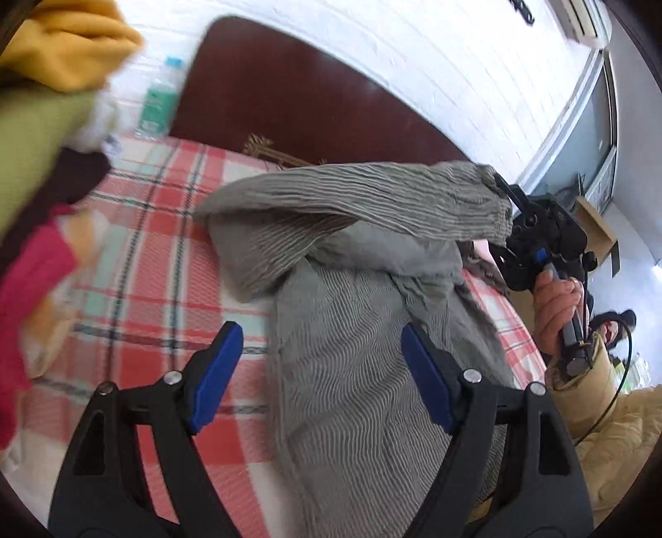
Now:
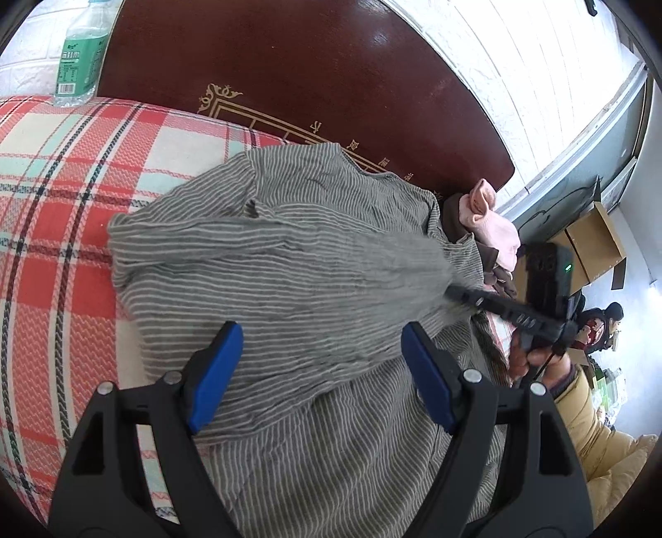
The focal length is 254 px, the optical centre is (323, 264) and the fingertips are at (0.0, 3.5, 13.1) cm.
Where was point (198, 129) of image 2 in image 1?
[248, 163]
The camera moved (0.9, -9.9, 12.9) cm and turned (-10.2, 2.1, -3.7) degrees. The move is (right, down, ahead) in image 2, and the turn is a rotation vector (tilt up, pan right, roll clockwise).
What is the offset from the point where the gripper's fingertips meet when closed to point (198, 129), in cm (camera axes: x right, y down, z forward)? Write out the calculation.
In image 1: (248, 163)
Lens distortion: too large to triangulate
Depth by eye ≈ 22.2 cm
Right of the camera ≈ -13.5 cm
Down from the camera ≈ -14.5 cm
Offset = (right, down, depth) - fingertips = (-13.5, -14.5, 22.2) - (0.0, 3.5, 13.1) = (-13.5, -18.0, 9.1) cm
Would closing now pinch that exact spot? no
